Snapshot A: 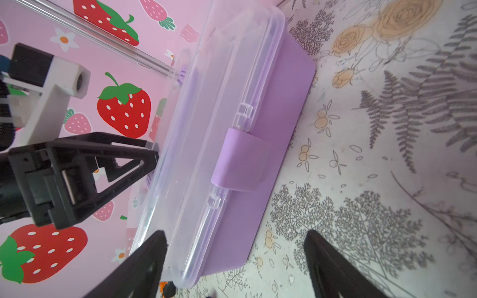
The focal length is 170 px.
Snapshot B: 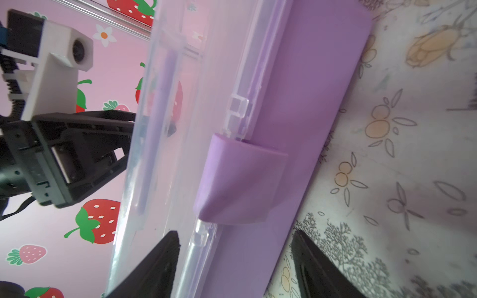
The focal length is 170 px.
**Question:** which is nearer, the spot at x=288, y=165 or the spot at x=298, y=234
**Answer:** The spot at x=298, y=234.

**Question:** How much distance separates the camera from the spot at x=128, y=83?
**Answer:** About 59.6 centimetres.

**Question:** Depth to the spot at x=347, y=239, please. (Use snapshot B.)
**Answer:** About 10.6 centimetres.

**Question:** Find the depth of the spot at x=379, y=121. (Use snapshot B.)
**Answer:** About 10.2 centimetres.

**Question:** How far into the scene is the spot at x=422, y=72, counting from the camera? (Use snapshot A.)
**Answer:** About 11.8 centimetres.

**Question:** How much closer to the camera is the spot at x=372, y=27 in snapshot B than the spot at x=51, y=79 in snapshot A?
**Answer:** 3.7 centimetres.

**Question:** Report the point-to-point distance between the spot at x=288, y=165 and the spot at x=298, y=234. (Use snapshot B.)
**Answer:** About 4.4 centimetres.

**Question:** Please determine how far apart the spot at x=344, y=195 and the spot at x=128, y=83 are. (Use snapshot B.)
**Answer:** About 70.7 centimetres.

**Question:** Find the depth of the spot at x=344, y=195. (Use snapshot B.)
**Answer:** About 11.2 centimetres.

